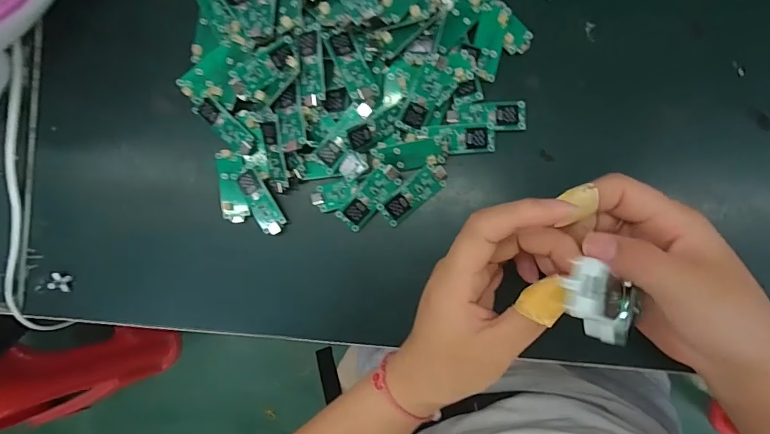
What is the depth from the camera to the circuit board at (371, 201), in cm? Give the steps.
Edges: (396, 169), (344, 222)
Actual span parallel to the image plane ≈ 5.0 cm
Apparent span = √((396 - 344)² + (222 - 169)²) = 74 px
Focal length ≈ 430 px
Distance from the camera = focal length · actual span / apparent span = 430 · 5.0 / 74 = 29.1 cm
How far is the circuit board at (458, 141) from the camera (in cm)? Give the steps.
Edges: (421, 135), (494, 133)
Actual span parallel to the image plane ≈ 4.9 cm
Apparent span = √((494 - 421)² + (135 - 133)²) = 73 px
Distance from the camera = focal length · actual span / apparent span = 430 · 4.9 / 73 = 28.9 cm
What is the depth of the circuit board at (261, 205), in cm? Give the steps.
Edges: (242, 171), (279, 233)
Actual span parallel to the image plane ≈ 5.0 cm
Apparent span = √((279 - 242)² + (233 - 171)²) = 72 px
Distance from the camera = focal length · actual span / apparent span = 430 · 5.0 / 72 = 29.9 cm
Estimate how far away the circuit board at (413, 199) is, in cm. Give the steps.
Edges: (383, 216), (444, 167)
Actual span parallel to the image plane ≈ 5.3 cm
Apparent span = √((444 - 383)² + (216 - 167)²) = 78 px
Distance from the camera = focal length · actual span / apparent span = 430 · 5.3 / 78 = 29.2 cm
